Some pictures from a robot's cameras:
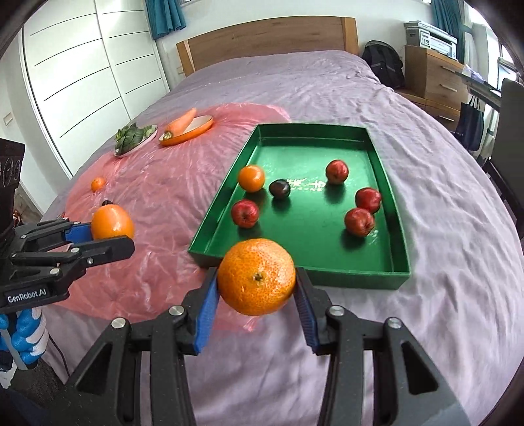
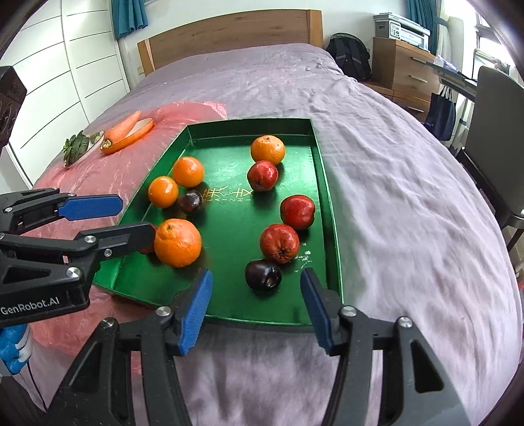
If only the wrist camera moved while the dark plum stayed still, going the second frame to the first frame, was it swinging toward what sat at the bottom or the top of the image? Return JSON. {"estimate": "the bottom"}
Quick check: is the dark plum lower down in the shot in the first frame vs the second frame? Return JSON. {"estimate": "no"}
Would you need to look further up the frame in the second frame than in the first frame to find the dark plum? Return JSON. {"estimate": "no"}
